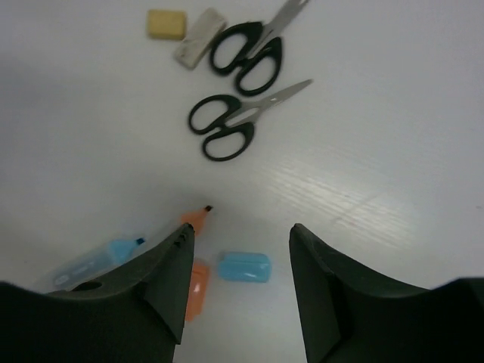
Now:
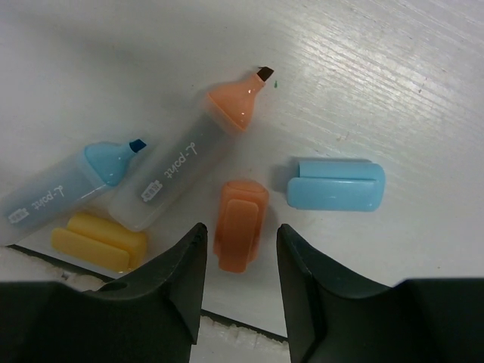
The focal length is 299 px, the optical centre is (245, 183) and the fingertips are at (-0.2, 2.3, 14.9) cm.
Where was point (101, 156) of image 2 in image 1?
[119, 245]
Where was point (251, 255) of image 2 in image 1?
[199, 310]
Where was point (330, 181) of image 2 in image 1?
[241, 263]
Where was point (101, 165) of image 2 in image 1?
[118, 251]
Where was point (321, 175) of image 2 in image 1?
[236, 260]
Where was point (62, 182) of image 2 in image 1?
[95, 259]
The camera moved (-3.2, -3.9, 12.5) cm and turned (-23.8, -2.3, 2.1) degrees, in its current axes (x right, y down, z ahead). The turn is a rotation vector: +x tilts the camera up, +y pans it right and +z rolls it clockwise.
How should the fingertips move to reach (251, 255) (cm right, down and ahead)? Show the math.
Same point in image 1: (199, 310)
Lens distortion: small
Corrected for the turn = (199, 310) rotated by (23.8, 2.3, -2.1) degrees = (217, 180)
Shift in y = 180 - 255 = -75 px
Pixels from centre = 180 - 183 = -3 px
Depth = (focal length * move down - pixels from centre * move ahead) / shift = (299 * (-3.9) - (-3) * 12.5) / (-75) = (-1166.1 - (-37.5)) / (-75) = -1128.6 / (-75) = 15.0 cm
Right of the camera = (x - centre x) * depth / focal length = (251 - 245) * 15.0 / 299 = 0.3 cm
Down from the camera = (y - centre y) * depth / focal length = (255 - 183) * 15.0 / 299 = 3.6 cm
Offset = (right, down, depth) - fingertips = (0.3, 3.6, 15.0) - (-0.2, 2.3, 14.9) = (0.5, 1.3, 0.1) cm
Is that point where the fingertips would close? maybe
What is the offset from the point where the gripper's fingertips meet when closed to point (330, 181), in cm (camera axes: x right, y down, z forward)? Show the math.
Same point in image 1: (241, 263)
Lens distortion: small
Corrected for the turn = (241, 263) rotated by (23.8, 2.3, -2.1) degrees = (254, 136)
Shift in x = 254 - 330 = -76 px
Pixels from centre = 254 - 245 = 9 px
Depth = (focal length * move right - pixels from centre * move ahead) / shift = (299 * (-3.2) - 9 * 12.5) / (-76) = (-956.8 - 112.5) / (-76) = -1069.3 / (-76) = 14.1 cm
Right of the camera = (x - centre x) * depth / focal length = (330 - 245) * 14.1 / 299 = 4.0 cm
Down from the camera = (y - centre y) * depth / focal length = (181 - 183) * 14.1 / 299 = -0.1 cm
Offset = (right, down, depth) - fingertips = (4.0, -0.1, 14.1) - (-0.2, 2.3, 14.9) = (4.2, -2.4, -0.8) cm
Is that point where the fingertips would close? no
